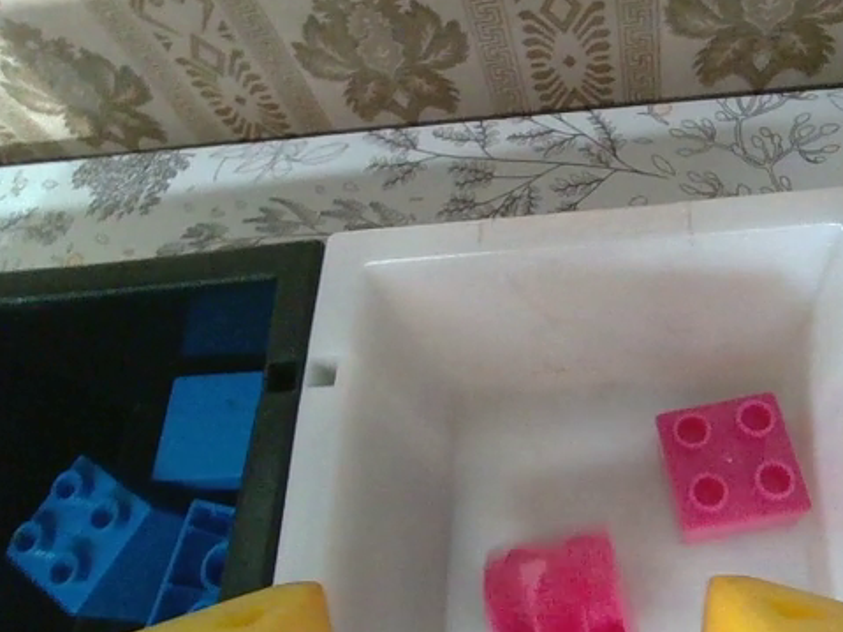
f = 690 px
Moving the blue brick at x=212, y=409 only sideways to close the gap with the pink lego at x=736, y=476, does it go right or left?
Right
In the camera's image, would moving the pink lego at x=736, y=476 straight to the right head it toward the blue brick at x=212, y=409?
No
